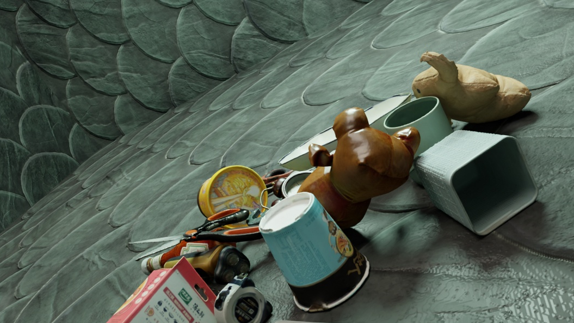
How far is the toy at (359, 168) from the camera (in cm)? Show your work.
Opposite edges: (417, 129), (333, 220)
Physical size across the view: about 16.5 cm
Apparent size = sqrt((417 - 333)^2 + (220 - 129)^2) = 124 px
Focal length: about 500 px
Distance from the camera = focal length * physical size / apparent size = 500 * 16.5 / 124 = 66.5 cm
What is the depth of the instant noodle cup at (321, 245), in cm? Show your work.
Opposite edges: (269, 208), (346, 301)
Physical size across the view: about 15.0 cm
Apparent size = sqrt((346 - 269)^2 + (301 - 208)^2) = 121 px
Distance from the camera = focal length * physical size / apparent size = 500 * 15.0 / 121 = 62.0 cm
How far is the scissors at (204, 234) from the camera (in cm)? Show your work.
Opposite edges: (128, 243), (260, 219)
Physical size across the view: about 21.7 cm
Apparent size = sqrt((260 - 128)^2 + (243 - 219)^2) = 134 px
Distance from the camera = focal length * physical size / apparent size = 500 * 21.7 / 134 = 81.0 cm
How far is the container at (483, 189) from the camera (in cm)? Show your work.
Opposite edges: (433, 204), (519, 146)
Physical size across the view: about 12.5 cm
Apparent size = sqrt((519 - 433)^2 + (204 - 146)^2) = 104 px
Distance from the camera = focal length * physical size / apparent size = 500 * 12.5 / 104 = 60.1 cm
